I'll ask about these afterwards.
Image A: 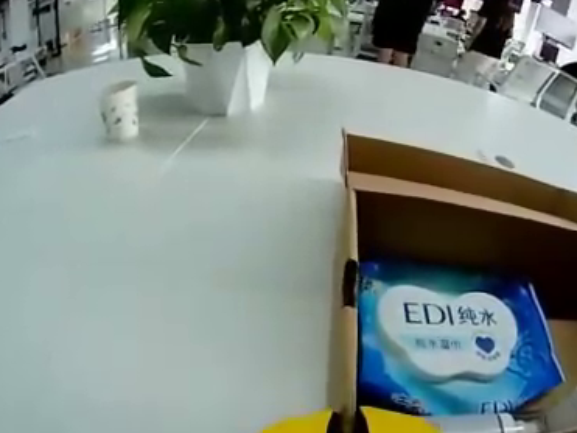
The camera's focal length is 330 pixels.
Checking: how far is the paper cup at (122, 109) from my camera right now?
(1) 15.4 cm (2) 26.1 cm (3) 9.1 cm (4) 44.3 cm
4

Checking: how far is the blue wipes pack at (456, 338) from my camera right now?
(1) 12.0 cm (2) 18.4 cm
2

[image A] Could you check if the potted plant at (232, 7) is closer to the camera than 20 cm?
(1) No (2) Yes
1

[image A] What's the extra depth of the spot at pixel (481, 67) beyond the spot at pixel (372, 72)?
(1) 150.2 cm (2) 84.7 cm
1

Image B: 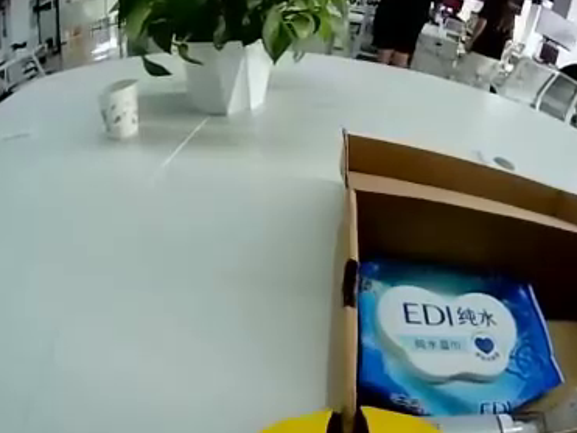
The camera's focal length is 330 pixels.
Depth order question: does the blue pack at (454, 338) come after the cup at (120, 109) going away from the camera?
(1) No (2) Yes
1

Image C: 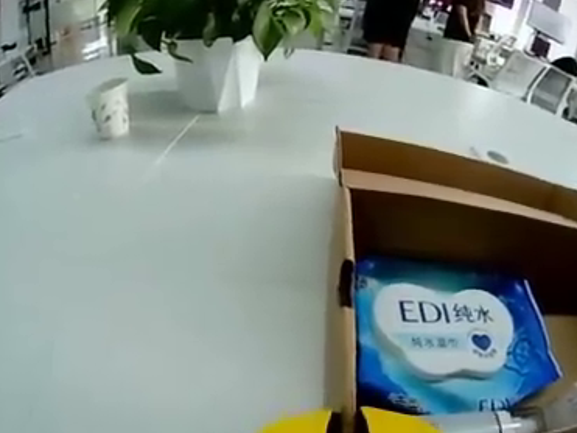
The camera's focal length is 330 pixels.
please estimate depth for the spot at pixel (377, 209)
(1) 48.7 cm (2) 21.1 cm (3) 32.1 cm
2

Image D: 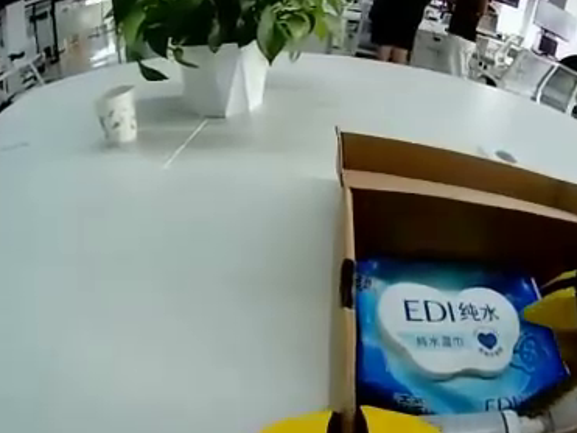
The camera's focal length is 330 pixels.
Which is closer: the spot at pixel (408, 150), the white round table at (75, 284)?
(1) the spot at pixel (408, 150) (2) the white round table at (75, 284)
2

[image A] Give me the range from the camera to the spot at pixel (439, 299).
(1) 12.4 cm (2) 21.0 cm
2

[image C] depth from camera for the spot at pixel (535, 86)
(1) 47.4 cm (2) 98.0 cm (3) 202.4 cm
3

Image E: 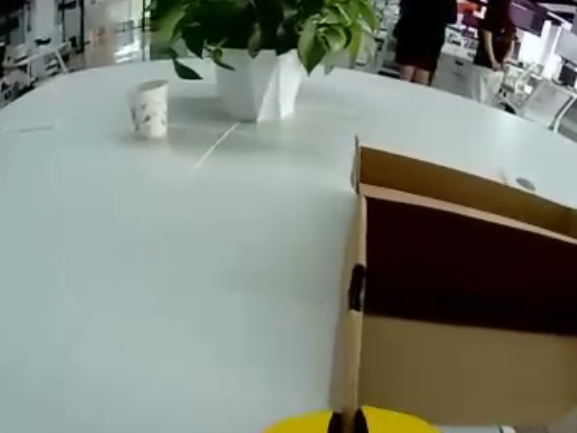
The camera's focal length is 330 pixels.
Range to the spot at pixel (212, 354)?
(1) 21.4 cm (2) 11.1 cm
1

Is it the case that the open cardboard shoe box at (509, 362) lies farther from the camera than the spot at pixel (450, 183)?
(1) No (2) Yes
1

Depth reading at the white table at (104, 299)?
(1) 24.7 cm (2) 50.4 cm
1

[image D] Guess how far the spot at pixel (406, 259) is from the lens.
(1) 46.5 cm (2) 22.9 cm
2

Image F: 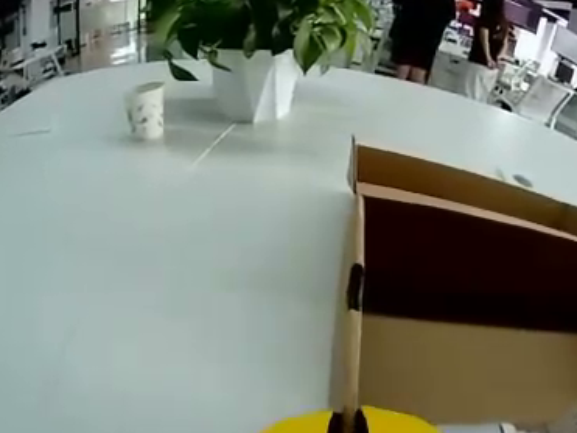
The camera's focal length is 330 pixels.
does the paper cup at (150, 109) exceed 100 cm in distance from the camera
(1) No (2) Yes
1

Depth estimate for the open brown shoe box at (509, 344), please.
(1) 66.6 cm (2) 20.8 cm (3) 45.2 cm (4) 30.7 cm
2

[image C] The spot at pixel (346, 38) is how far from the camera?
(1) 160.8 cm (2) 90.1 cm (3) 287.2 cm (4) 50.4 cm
3

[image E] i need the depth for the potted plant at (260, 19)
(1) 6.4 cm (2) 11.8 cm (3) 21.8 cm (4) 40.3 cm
4

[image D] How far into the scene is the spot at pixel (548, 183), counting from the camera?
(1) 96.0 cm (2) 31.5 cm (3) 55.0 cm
2

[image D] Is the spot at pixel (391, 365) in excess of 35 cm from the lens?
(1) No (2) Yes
1

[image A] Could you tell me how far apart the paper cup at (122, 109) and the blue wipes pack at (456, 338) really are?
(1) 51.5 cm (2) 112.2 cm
1

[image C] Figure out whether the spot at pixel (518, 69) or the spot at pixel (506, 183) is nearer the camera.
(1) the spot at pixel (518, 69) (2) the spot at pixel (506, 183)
2

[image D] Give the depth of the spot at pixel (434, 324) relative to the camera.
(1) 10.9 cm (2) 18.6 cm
2

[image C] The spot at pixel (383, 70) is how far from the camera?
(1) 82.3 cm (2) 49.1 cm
1

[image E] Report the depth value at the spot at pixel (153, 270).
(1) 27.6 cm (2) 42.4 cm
1

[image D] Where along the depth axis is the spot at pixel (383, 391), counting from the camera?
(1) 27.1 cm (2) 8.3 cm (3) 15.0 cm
3

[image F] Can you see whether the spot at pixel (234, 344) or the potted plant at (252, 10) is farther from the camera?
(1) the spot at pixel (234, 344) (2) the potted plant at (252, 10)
2

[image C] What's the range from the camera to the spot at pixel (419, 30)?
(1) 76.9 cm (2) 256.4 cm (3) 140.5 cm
2

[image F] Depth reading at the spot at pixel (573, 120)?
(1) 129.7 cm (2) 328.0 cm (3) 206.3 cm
3

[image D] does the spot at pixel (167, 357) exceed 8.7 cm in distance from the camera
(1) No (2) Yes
2

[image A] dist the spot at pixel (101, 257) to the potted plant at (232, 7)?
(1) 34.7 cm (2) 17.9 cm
1

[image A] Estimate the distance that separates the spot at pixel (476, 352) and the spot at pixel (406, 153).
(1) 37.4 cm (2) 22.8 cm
2

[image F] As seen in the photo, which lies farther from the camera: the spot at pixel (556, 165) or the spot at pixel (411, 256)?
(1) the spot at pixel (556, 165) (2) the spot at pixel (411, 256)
1

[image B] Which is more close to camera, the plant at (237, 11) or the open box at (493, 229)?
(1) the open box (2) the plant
1

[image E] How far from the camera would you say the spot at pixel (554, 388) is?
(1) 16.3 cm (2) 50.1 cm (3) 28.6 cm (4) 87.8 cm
1

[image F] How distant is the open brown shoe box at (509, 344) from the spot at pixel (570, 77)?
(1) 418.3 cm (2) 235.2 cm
1

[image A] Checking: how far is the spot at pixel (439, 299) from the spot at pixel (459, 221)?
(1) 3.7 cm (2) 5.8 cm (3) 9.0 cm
2

